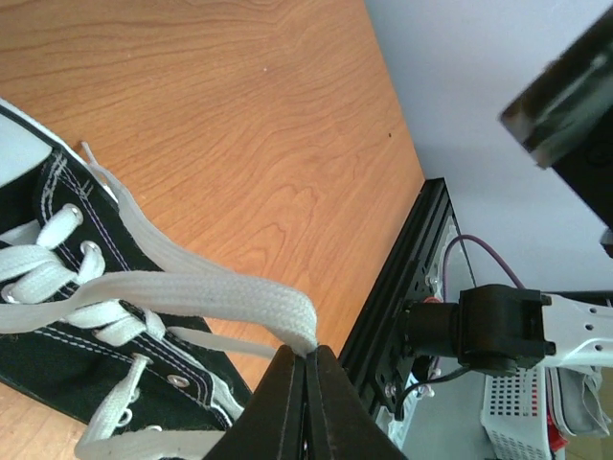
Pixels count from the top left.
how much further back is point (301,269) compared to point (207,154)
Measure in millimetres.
Approximately 68 mm.
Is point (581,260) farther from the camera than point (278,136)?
Yes.
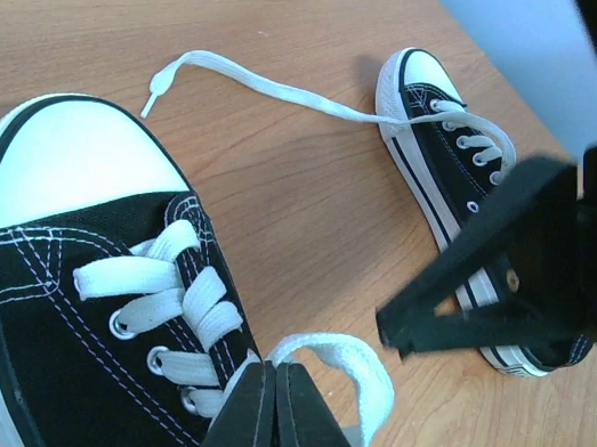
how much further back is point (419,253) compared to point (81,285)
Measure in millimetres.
Approximately 172 mm.
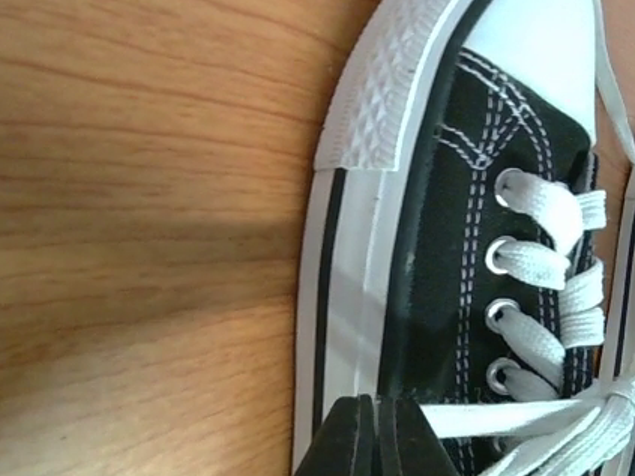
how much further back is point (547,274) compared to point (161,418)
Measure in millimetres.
Approximately 27 mm.
